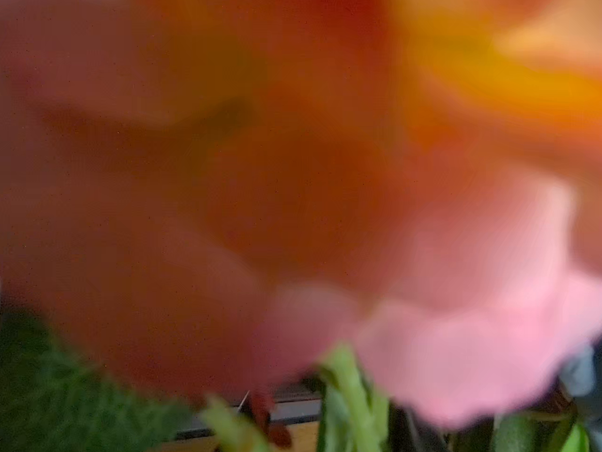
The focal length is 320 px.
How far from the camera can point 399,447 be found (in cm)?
7.4

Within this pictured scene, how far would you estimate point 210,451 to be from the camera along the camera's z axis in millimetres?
331

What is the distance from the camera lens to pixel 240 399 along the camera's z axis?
6.5cm

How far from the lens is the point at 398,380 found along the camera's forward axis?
0.060 meters

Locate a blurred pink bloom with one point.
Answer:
(349,199)

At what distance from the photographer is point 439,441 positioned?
6.8 centimetres

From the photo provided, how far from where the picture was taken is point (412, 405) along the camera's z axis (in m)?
0.063
